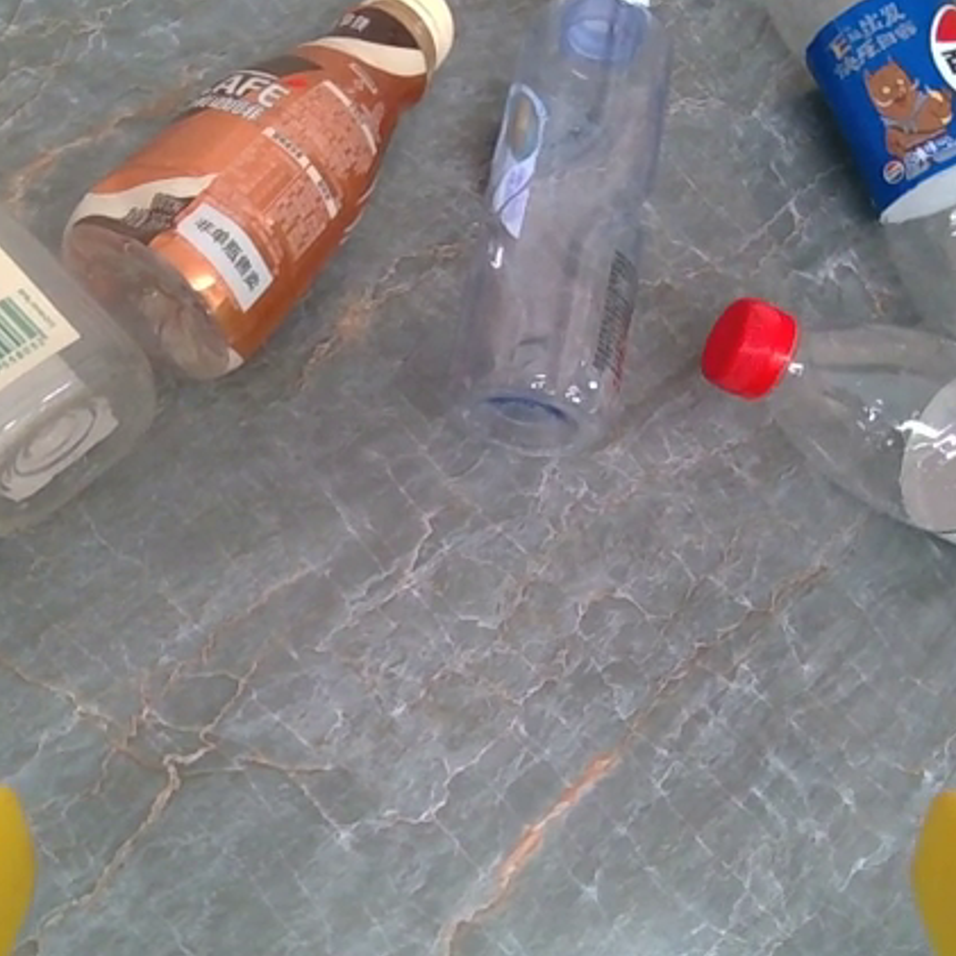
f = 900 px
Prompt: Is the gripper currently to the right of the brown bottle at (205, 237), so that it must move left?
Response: Yep

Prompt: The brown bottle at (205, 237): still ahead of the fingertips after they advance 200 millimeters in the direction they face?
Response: Nope

